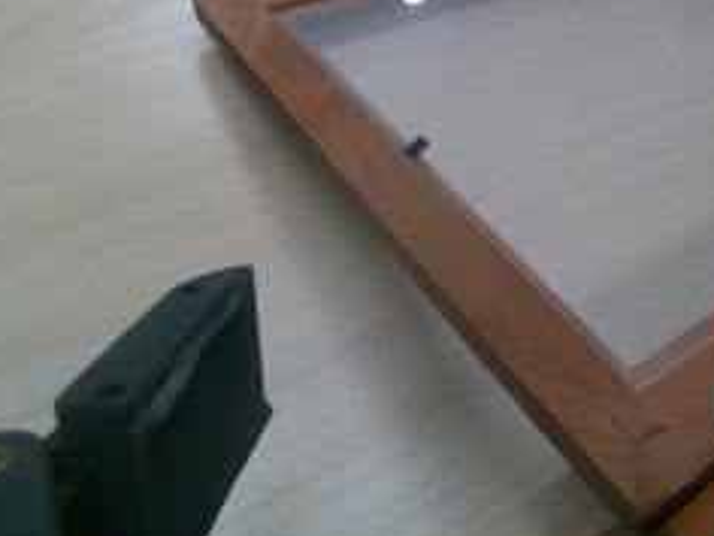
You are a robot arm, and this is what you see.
From where the picture was taken, the spot at pixel (422, 522) is about 5.9 inches away.
The estimated depth of the spot at pixel (110, 504) from the camera is 2.6 inches.
By my estimate, the spot at pixel (706, 62) is 9.6 inches from the camera.
The distance from the camera to the spot at pixel (183, 107) is 8.2 inches.
The z-distance from the camera to the spot at pixel (648, 237) is 7.7 inches.
Comparing how far the spot at pixel (149, 534) and the spot at pixel (400, 383) are from the camera, the nearer is the spot at pixel (149, 534).
